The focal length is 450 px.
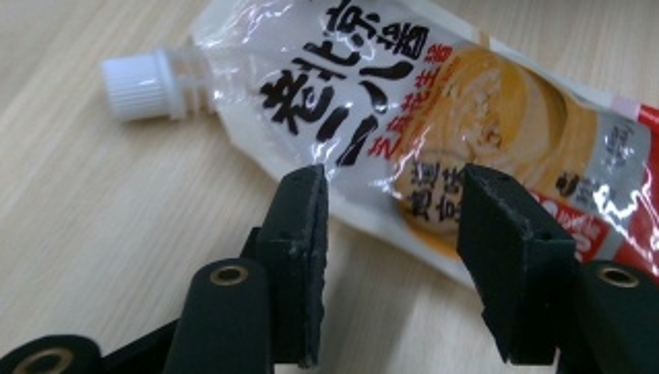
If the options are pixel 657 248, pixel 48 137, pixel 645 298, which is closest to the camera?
pixel 645 298

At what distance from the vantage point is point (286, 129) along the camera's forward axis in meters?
0.13

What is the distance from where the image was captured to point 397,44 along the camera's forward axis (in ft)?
0.49

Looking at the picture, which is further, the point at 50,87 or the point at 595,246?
the point at 50,87

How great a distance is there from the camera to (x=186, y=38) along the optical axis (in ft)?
0.49

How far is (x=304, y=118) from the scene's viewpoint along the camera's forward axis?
0.14 meters

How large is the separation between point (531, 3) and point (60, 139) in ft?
0.58

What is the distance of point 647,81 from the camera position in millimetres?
167

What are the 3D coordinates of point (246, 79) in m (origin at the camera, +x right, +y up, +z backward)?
(-0.025, 0.033, -0.137)

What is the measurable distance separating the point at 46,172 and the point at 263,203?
59 mm

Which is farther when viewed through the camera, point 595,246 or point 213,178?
point 213,178

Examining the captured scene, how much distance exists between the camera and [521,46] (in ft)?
0.55

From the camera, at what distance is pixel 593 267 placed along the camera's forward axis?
0.07 meters

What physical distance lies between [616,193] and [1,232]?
0.524 ft

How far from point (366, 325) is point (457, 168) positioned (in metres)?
0.05

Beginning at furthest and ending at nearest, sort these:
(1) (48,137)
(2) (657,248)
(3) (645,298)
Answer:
1. (1) (48,137)
2. (2) (657,248)
3. (3) (645,298)

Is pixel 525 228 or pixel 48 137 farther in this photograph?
pixel 48 137

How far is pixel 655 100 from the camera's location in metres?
0.16

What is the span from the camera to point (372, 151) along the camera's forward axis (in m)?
0.13

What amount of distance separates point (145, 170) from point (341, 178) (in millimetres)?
56

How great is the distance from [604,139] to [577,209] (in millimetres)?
24

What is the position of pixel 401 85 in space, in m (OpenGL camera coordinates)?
(0.023, 0.033, -0.142)

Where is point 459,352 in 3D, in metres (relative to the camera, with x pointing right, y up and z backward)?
(0.035, -0.044, -0.120)
